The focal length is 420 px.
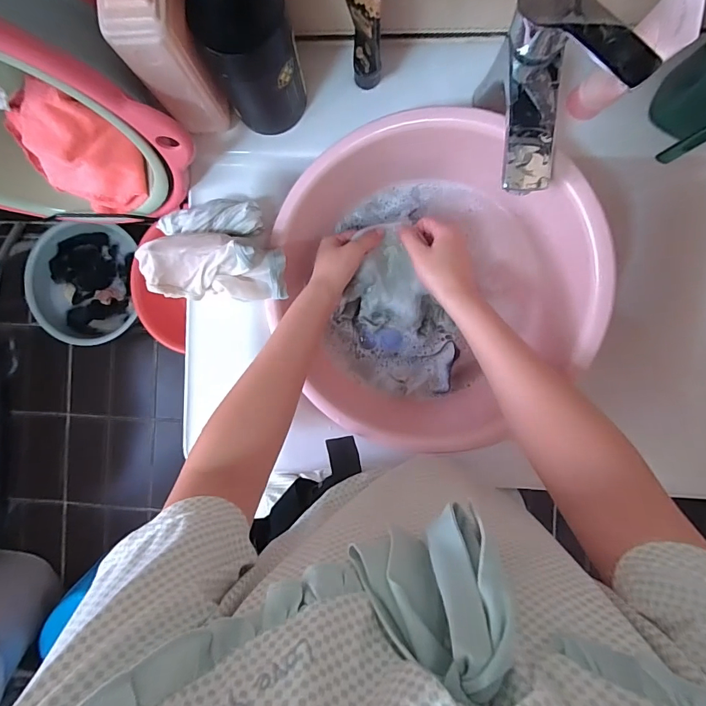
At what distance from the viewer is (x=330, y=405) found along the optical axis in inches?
19.13

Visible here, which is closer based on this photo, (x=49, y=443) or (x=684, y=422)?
(x=684, y=422)

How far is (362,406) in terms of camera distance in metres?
0.507

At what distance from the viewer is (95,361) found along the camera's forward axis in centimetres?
141.3

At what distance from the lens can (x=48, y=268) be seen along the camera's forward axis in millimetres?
1293

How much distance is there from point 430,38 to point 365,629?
1.795ft

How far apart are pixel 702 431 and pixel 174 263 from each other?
2.065ft

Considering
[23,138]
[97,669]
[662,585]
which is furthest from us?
[23,138]

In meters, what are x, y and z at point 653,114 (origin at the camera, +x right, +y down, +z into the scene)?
(0.318, -0.254, 0.451)

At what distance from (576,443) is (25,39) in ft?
1.733

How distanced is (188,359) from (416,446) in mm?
287

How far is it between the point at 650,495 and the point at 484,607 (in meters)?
0.186

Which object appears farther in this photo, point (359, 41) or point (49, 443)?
point (49, 443)

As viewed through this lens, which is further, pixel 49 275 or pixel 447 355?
pixel 49 275

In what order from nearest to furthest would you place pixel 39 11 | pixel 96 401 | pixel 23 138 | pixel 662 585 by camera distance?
pixel 662 585
pixel 39 11
pixel 23 138
pixel 96 401

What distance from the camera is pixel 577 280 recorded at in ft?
1.360

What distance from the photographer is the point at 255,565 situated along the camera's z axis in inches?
11.45

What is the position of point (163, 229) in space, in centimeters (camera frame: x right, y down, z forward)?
(-21.8, -14.2, 45.9)

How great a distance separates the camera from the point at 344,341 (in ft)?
1.779

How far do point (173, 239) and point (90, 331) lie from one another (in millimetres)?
1128

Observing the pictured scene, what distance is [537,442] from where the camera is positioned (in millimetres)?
361

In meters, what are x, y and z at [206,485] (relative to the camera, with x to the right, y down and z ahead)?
(-0.114, 0.102, 0.322)

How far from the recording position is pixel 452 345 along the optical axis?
21.05 inches
